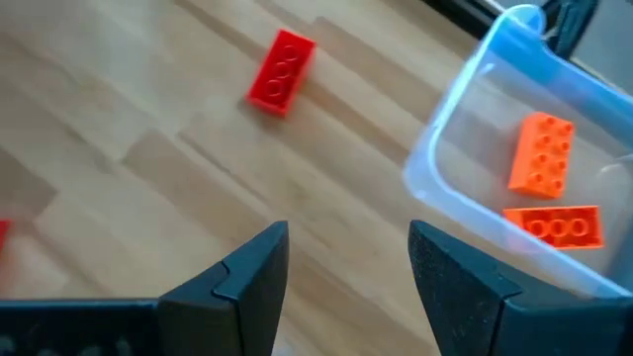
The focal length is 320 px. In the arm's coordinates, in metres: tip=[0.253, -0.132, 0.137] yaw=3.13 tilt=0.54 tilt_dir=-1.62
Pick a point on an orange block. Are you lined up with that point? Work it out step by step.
Orange block: at (541, 157)
Going straight down, the gripper lands at: (332, 235)
Error right in the picture ≈ 0.166 m
Error up in the picture ≈ 0.062 m
Picture right, in the arm's axes = (cos(yaw), sin(yaw)) = (cos(3.13), sin(3.13)) = (-1.000, 0.012)
Picture up, in the arm's axes = (-sin(yaw), cos(yaw)) = (-0.012, -1.000)
Move = error right * picture right + error up * picture up = 0.166 * (-1.000, 0.012) + 0.062 * (-0.012, -1.000) = (-0.167, -0.060) m
New position = tip + move = (0.253, -0.132) + (-0.167, -0.060) = (0.086, -0.192) m
Length of the move = sqrt((-0.167)^2 + (-0.060)^2) = 0.177 m
Lined up (within 0.02 m)? 0.177 >= 0.02, so no
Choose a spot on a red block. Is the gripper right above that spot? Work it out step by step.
Red block: at (284, 67)
Going straight down, the gripper lands at: (332, 235)
Error right in the picture ≈ -0.040 m
Error up in the picture ≈ 0.132 m
Picture right, in the arm's axes = (cos(yaw), sin(yaw)) = (cos(3.13), sin(3.13)) = (-1.000, 0.012)
Picture up, in the arm's axes = (-sin(yaw), cos(yaw)) = (-0.012, -1.000)
Move = error right * picture right + error up * picture up = -0.040 * (-1.000, 0.012) + 0.132 * (-0.012, -1.000) = (0.038, -0.132) m
New position = tip + move = (0.253, -0.132) + (0.038, -0.132) = (0.291, -0.264) m
Length of the move = sqrt(0.038^2 + (-0.132)^2) = 0.137 m
Lined up (within 0.02 m)? 0.137 >= 0.02, so no
